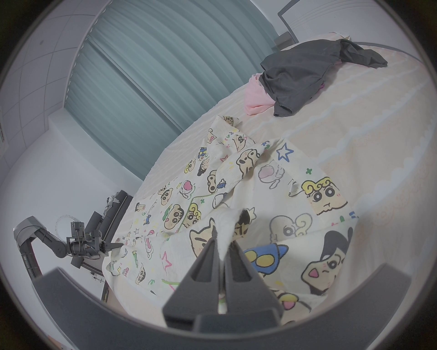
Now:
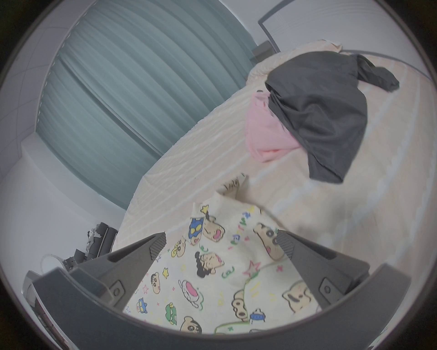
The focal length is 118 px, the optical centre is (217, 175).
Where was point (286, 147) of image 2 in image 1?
[266, 104]
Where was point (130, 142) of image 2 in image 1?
[156, 118]
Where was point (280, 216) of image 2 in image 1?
[251, 136]
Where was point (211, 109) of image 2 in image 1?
[231, 91]
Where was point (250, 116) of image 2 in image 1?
[247, 87]
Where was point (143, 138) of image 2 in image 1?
[168, 115]
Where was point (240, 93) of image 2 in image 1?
hidden
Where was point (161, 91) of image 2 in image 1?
[187, 74]
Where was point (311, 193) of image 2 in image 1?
[272, 122]
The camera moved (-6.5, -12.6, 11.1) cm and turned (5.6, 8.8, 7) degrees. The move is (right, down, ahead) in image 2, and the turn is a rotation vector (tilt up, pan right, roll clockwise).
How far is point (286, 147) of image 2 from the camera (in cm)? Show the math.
In image 1: (266, 104)
Lens distortion: too large to triangulate
Estimated depth ≈ 20.0 cm
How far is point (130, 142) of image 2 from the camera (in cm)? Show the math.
In image 1: (156, 118)
Lens distortion: too large to triangulate
Estimated depth ≈ 125.0 cm
